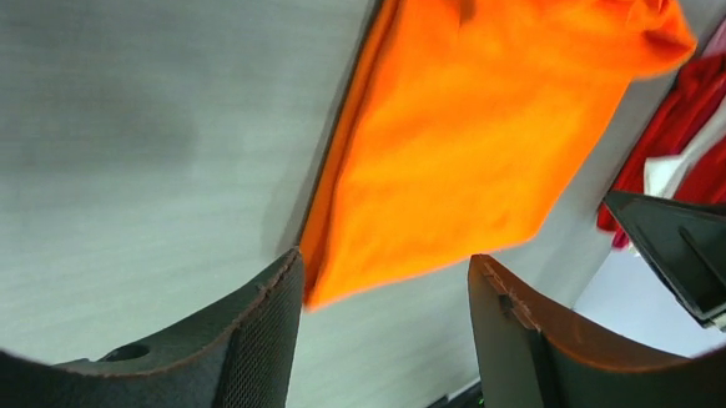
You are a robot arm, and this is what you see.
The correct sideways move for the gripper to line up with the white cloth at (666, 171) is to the right.
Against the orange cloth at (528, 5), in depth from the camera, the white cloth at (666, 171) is farther.
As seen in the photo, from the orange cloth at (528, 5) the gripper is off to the left.
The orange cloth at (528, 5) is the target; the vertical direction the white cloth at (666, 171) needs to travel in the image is up.
